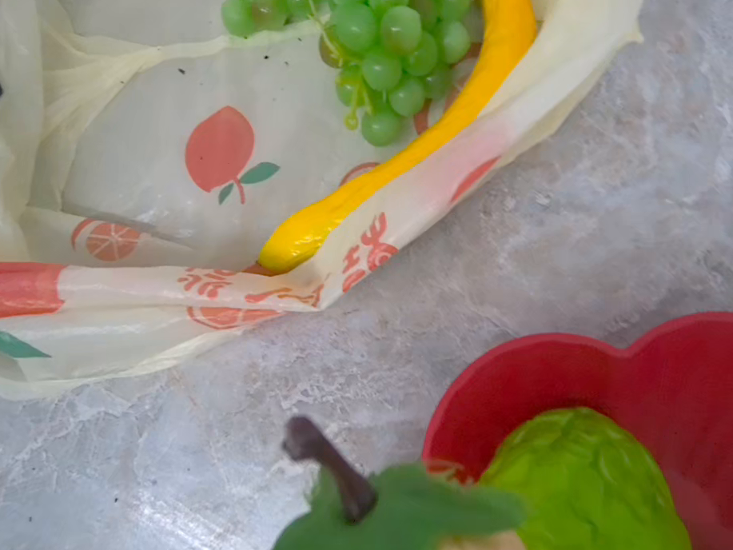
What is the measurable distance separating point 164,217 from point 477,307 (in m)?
0.17

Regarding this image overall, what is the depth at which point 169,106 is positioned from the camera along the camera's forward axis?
309mm

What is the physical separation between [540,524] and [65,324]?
19.4cm

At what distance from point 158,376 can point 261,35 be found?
0.18 metres

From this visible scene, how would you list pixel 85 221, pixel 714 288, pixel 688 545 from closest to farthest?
pixel 688 545 → pixel 714 288 → pixel 85 221

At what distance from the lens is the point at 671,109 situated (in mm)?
255

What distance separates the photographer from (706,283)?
0.24 meters

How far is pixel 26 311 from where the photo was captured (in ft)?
0.75

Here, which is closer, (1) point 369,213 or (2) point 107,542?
(1) point 369,213

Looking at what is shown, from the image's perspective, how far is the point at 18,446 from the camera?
0.29 metres

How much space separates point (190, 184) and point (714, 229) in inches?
10.39

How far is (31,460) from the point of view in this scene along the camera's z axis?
287 mm

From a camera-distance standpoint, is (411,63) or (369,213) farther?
(411,63)

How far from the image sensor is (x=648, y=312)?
0.24 m

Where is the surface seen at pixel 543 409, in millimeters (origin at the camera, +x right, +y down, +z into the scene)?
(73, 52, 214)

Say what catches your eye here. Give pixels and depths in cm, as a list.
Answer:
- bumpy green fruit (589, 509): 16.3 cm

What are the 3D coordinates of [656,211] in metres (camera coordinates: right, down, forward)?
(0.140, -0.029, 0.247)

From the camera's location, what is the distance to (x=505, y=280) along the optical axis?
0.26 m
